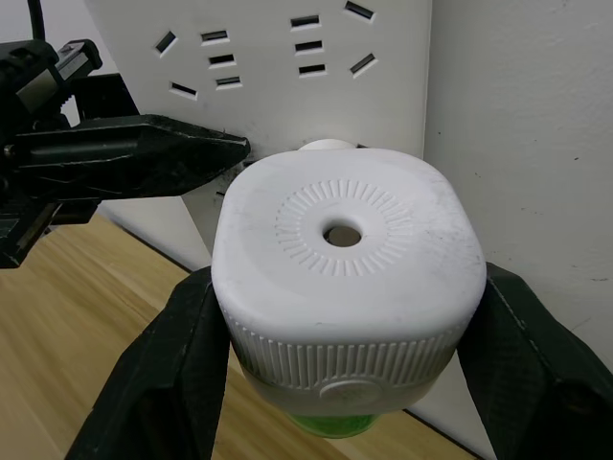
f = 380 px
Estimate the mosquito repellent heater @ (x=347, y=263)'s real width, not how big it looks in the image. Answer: 5.4 cm
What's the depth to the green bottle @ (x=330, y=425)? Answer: 9.2 cm
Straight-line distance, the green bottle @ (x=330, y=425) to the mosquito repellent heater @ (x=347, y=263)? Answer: 4.6 cm
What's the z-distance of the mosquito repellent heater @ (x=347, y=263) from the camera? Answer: 7.3 cm
